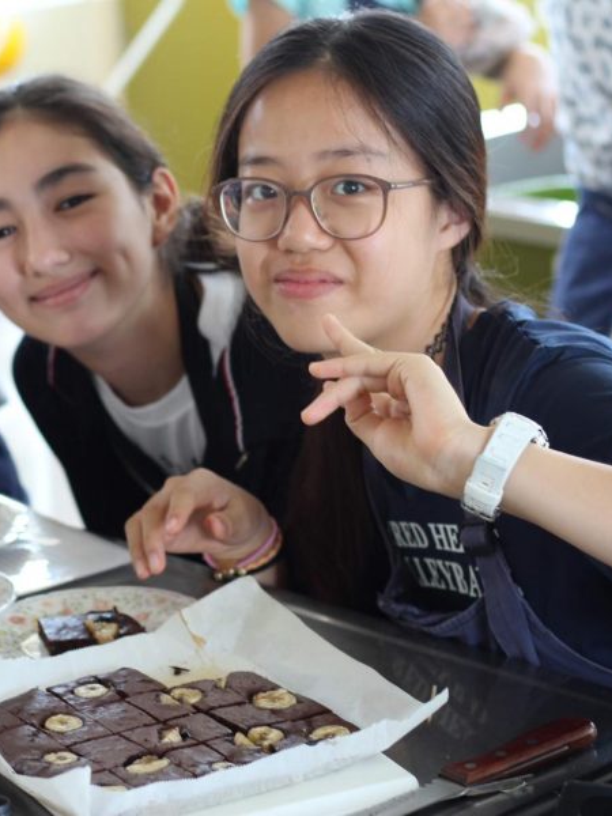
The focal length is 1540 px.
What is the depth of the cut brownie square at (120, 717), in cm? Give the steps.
Endpoints: (86, 715), (155, 722)
Real size ≈ 5.3 cm
Size in pixels = √((155 - 86)² + (722 - 715)²) = 69 px
Distance = focal length × real size / size in pixels = 1540 × 5.3 / 69 = 118.3 cm
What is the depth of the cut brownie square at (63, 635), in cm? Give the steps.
Endpoints: (39, 639), (87, 626)
Real size ≈ 4.4 cm
Size in pixels = √((87 - 39)² + (639 - 626)²) = 50 px
Distance = focal length × real size / size in pixels = 1540 × 4.4 / 50 = 135.5 cm
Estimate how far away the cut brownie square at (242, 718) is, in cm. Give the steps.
Endpoints: (218, 721), (280, 711)
Real size ≈ 4.8 cm
Size in pixels = √((280 - 218)² + (721 - 711)²) = 63 px
Distance = focal length × real size / size in pixels = 1540 × 4.8 / 63 = 117.3 cm
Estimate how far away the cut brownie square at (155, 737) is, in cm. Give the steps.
Endpoints: (125, 737), (185, 728)
Real size ≈ 4.5 cm
Size in pixels = √((185 - 125)² + (737 - 728)²) = 61 px
Distance = focal length × real size / size in pixels = 1540 × 4.5 / 61 = 113.6 cm
